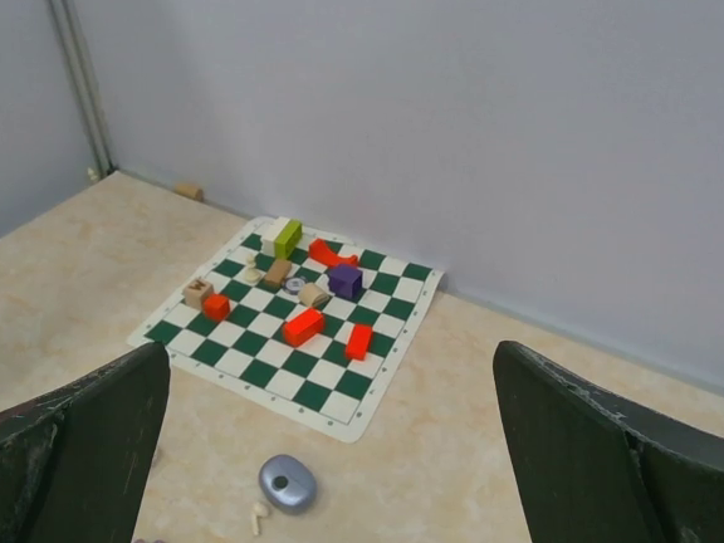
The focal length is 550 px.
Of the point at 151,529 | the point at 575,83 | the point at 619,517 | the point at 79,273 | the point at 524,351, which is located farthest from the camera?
the point at 79,273

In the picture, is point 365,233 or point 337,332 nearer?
point 337,332

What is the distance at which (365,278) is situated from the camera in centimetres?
80.8

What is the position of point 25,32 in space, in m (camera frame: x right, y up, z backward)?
(-0.532, 0.379, -0.840)

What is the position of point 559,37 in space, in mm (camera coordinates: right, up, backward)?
(208, 246, -576)

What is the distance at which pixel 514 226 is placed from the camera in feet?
2.379

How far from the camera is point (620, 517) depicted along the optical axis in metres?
0.084

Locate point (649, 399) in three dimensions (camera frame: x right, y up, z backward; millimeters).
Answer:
(353, -157, -673)

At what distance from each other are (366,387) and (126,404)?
0.561 metres

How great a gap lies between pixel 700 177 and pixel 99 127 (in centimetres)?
96.1

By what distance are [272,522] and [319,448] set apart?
9.5 cm

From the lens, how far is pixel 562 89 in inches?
23.77

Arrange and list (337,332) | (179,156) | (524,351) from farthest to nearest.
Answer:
(179,156), (337,332), (524,351)

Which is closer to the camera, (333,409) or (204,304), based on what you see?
(333,409)

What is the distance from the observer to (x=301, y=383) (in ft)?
2.168

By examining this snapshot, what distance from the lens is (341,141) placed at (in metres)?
0.779

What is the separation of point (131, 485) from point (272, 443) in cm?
50.4

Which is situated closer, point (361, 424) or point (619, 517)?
point (619, 517)

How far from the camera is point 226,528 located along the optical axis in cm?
52.4

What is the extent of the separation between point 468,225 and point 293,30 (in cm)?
35.0

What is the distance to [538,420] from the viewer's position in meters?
0.117

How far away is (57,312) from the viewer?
729mm

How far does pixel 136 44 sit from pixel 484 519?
842mm
